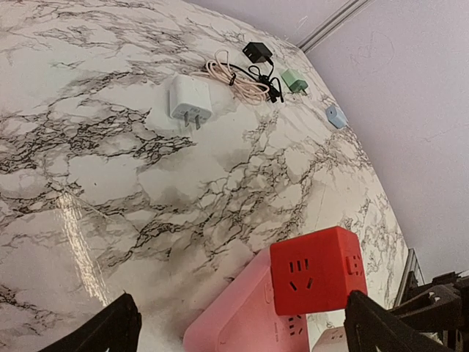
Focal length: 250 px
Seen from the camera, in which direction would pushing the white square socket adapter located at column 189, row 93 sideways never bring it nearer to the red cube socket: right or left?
Left
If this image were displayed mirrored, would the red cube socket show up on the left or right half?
Left
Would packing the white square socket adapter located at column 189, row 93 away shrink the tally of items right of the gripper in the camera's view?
No
